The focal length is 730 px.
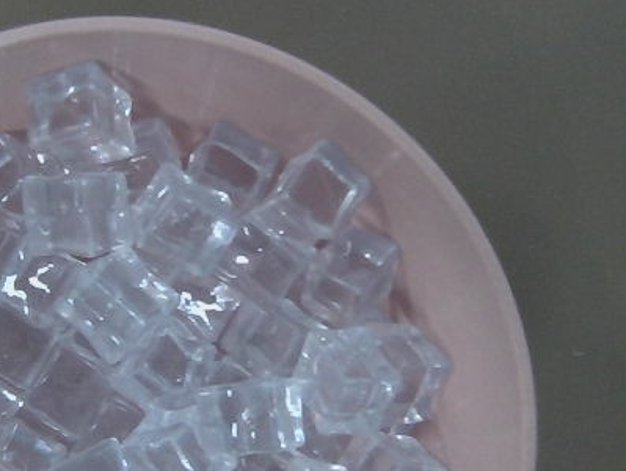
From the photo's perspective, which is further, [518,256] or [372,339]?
[518,256]

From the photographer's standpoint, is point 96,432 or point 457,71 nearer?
point 96,432

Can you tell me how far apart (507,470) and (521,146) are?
14.2 centimetres

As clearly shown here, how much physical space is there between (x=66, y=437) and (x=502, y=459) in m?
0.125

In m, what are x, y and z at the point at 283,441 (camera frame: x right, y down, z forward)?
(-0.009, 0.060, 0.209)

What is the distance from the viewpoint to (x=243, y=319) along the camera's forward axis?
8.60 inches

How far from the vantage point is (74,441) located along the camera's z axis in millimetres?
211

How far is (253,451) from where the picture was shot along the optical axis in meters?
0.209

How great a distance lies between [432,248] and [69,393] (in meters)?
0.114

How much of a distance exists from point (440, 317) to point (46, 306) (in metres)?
0.116

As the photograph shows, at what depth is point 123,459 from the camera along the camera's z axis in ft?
0.680

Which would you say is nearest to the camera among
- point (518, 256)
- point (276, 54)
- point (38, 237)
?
point (276, 54)

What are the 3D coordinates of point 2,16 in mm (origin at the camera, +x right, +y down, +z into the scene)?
(-116, -82, 268)

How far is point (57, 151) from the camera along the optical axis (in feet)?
0.652

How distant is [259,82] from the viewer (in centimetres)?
19.0

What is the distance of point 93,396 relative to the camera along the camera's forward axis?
0.695 ft

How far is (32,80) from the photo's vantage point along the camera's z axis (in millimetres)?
184

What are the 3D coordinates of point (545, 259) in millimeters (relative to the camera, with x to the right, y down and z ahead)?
(88, 10, 290)

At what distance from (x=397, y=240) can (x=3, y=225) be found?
113 millimetres

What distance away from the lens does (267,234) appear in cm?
21.9

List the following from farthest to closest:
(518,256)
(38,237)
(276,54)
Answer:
(518,256) > (38,237) > (276,54)
